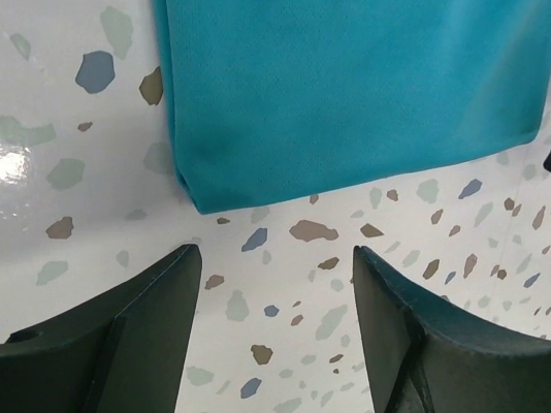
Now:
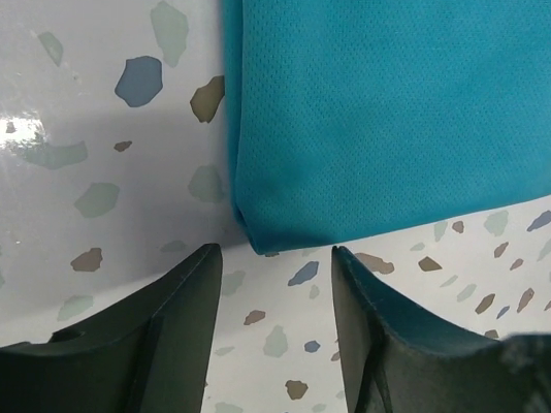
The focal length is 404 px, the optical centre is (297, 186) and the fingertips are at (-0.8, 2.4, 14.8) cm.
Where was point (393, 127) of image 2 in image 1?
[307, 100]
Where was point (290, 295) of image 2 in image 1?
[245, 261]
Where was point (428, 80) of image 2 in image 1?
[331, 58]
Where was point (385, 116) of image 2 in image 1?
[298, 90]
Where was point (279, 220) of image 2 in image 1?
[218, 185]
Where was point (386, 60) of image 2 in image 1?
[293, 43]
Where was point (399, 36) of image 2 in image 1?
[301, 23]
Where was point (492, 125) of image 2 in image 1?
[392, 95]
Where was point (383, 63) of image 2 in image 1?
[290, 46]
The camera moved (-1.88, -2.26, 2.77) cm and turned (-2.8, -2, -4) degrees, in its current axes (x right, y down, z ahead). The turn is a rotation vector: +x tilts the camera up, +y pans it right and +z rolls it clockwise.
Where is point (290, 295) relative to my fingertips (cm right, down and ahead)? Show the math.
Same point in image 1: (245, 261)
Lens distortion: small
With the camera's turn undone = (245, 261) rotated by (2.8, 2, 4) degrees = (255, 237)
Parallax in y = 237 − 295 = -58 px
Pixels from centre = 237 − 186 = 51 px
Depth = (focal length × move down − pixels from centre × move ahead) / parallax = (404 × (-2.26) − 51 × 2.77) / (-58) = (-913.04 − 141.27) / (-58) = -1054.31 / (-58) = 18.2 cm
Right of the camera = (x − centre x) × depth / focal length = (290 − 297) × 18.2 / 404 = -0.3 cm
Down from the camera = (y − centre y) × depth / focal length = (295 − 186) × 18.2 / 404 = 4.9 cm
Offset = (right, down, depth) − fingertips = (-0.3, 4.9, 18.2) − (-0.8, 2.4, 14.8) = (0.5, 2.5, 3.4) cm
Between the fingers? no
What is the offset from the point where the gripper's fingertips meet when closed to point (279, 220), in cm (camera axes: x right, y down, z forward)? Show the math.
Same point in image 1: (218, 185)
Lens distortion: small
With the camera's turn undone = (218, 185) rotated by (2.8, 2, 4) degrees = (233, 160)
Parallax in y = 160 − 220 = -60 px
Pixels from centre = 160 − 186 = -26 px
Depth = (focal length × move down − pixels from centre × move ahead) / parallax = (404 × (-2.26) − (-26) × 2.77) / (-60) = (-913.04 − (-72.02)) / (-60) = -841.02 / (-60) = 14.0 cm
Right of the camera = (x − centre x) × depth / focal length = (279 − 297) × 14.0 / 404 = -0.6 cm
Down from the camera = (y − centre y) × depth / focal length = (220 − 186) × 14.0 / 404 = 1.2 cm
Offset = (right, down, depth) − fingertips = (-0.6, 1.2, 14.0) − (-0.8, 2.4, 14.8) = (0.2, -1.2, -0.8) cm
Between the fingers? maybe
